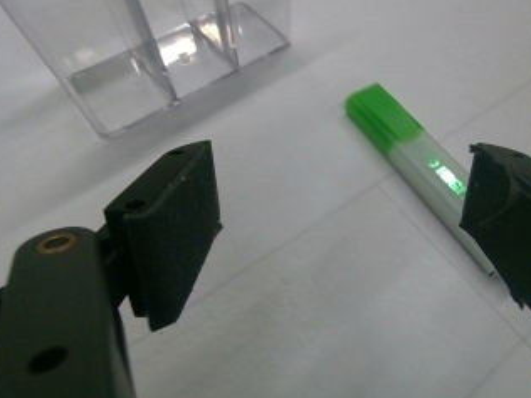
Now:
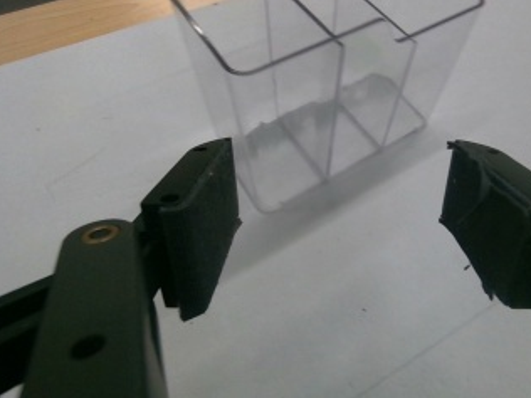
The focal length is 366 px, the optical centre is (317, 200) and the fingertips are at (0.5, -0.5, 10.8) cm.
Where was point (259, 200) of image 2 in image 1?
[101, 127]
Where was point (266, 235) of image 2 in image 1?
[108, 161]
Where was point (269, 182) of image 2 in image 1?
[113, 109]
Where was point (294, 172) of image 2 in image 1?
[143, 97]
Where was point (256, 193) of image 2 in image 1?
[98, 121]
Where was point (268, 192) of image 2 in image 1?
[111, 118]
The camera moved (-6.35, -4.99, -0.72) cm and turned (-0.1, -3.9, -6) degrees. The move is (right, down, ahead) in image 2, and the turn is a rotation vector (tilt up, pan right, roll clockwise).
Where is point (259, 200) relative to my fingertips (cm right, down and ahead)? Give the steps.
In image 1: (101, 127)
Lens distortion: small
Without the rotation = (101, 127) rotated by (0.1, 3.9, 6) degrees = (142, 109)
Disparity in x = 142 - 259 = -117 px
Pixels from centre = 142 - 317 = -175 px
Depth = (focal length × move right - pixels from centre × move ahead) / disparity = (366 × (-6.35) - (-175) × (-0.72)) / (-117) = (-2324.1 - 126) / (-117) = -2450.1 / (-117) = 20.9 cm
Right of the camera = (x - centre x) × depth / focal length = (259 - 317) × 20.9 / 366 = -3.3 cm
Down from the camera = (y - centre y) × depth / focal length = (200 - 200) × 20.9 / 366 = 0.0 cm
Offset = (right, down, depth) - fingertips = (-3.3, 0.0, 20.9) - (0.5, -0.5, 10.8) = (-3.8, 0.5, 10.1) cm
Between the fingers? no
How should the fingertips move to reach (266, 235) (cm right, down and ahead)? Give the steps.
In image 1: (108, 161)
Lens distortion: small
Without the rotation = (108, 161) rotated by (0.1, 3.9, 6) degrees = (145, 142)
Disparity in x = 145 - 266 = -121 px
Pixels from centre = 145 - 317 = -172 px
Depth = (focal length × move right - pixels from centre × move ahead) / disparity = (366 × (-6.35) - (-172) × (-0.72)) / (-121) = (-2324.1 - 123.84) / (-121) = -2447.94 / (-121) = 20.2 cm
Right of the camera = (x - centre x) × depth / focal length = (266 - 317) × 20.2 / 366 = -2.8 cm
Down from the camera = (y - centre y) × depth / focal length = (235 - 200) × 20.2 / 366 = 1.9 cm
Offset = (right, down, depth) - fingertips = (-2.8, 1.9, 20.2) - (0.5, -0.5, 10.8) = (-3.3, 2.4, 9.4) cm
Between the fingers? no
